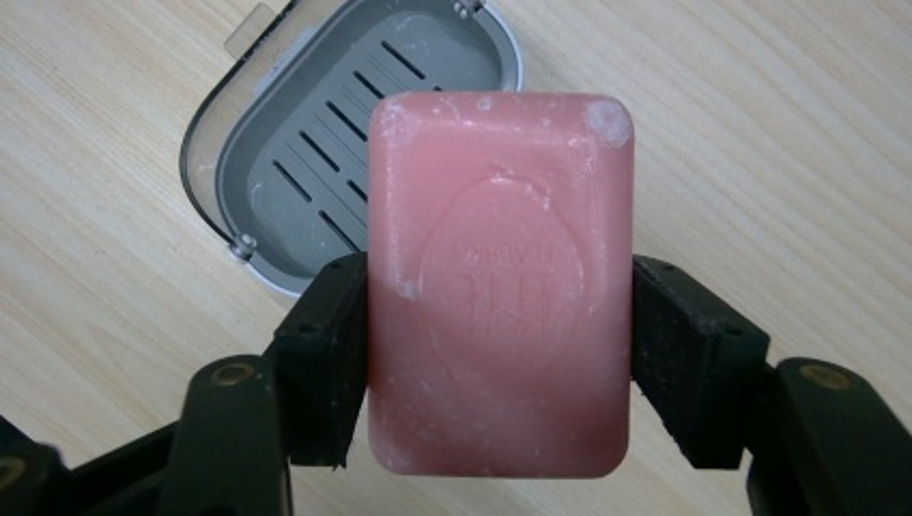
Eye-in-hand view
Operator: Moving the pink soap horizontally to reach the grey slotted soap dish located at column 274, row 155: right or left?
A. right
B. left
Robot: B
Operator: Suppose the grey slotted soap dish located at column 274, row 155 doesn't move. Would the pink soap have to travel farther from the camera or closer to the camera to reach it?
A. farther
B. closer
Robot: A
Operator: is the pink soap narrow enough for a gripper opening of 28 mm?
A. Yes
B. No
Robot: B
